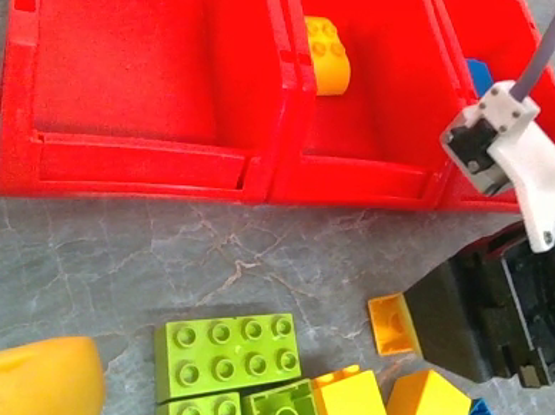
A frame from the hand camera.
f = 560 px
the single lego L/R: Left
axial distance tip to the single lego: 0.303 m
